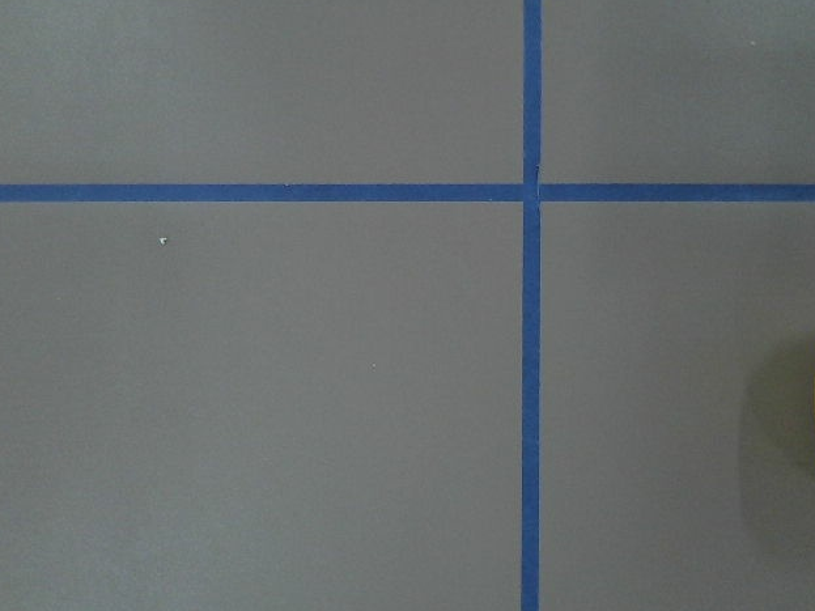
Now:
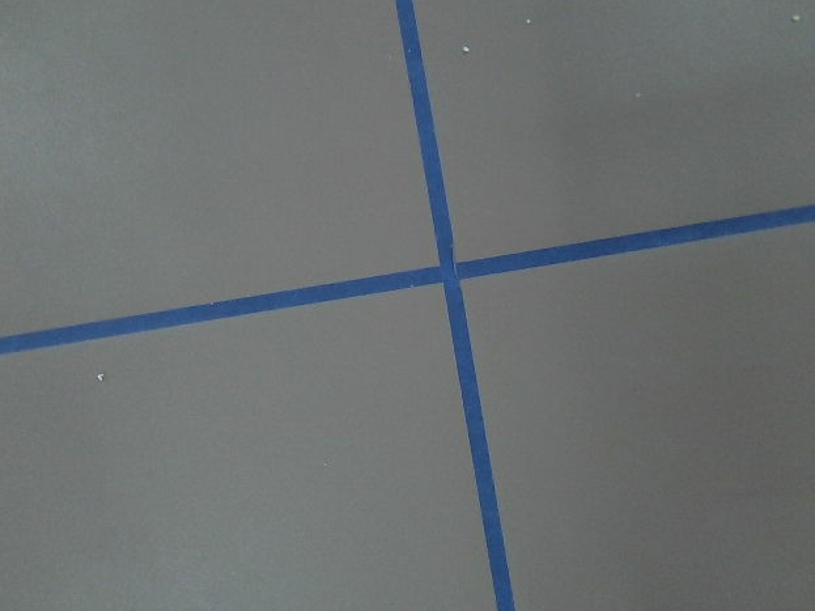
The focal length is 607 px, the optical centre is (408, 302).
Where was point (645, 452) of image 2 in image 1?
[696, 404]
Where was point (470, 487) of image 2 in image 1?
[515, 410]
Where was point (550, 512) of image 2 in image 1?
[590, 448]
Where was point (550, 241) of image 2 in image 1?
[638, 177]
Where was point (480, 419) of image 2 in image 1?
[537, 344]
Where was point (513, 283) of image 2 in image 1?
[594, 213]
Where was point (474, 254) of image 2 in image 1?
[559, 178]
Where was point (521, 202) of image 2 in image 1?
[616, 133]
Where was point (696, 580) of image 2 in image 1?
[724, 539]
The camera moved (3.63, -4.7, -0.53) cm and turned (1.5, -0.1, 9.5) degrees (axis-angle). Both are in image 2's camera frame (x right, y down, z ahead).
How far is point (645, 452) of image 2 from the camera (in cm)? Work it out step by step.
Match in image 1: (696, 404)
Lens distortion: small
Corrected for the turn = (696, 404) rotated by (-1.5, 0.1, -9.5) degrees = (713, 371)
Parallax in y = 371 - 452 = -81 px
Pixels from centre = 371 - 302 = 69 px
Depth = (focal length * move down - pixels from centre * move ahead) / parallax = (607 * (-4.7) - 69 * (-0.53)) / (-81) = (-2852.9 - (-36.57)) / (-81) = -2816.33 / (-81) = 34.8 cm
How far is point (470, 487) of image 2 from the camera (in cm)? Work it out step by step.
Match in image 1: (515, 410)
Lens distortion: small
Corrected for the turn = (515, 410) rotated by (-1.5, 0.1, -9.5) degrees = (534, 407)
Parallax in y = 407 - 487 = -80 px
Pixels from centre = 407 - 302 = 105 px
Depth = (focal length * move down - pixels from centre * move ahead) / parallax = (607 * (-4.7) - 105 * (-0.53)) / (-80) = (-2852.9 - (-55.65)) / (-80) = -2797.25 / (-80) = 35.0 cm
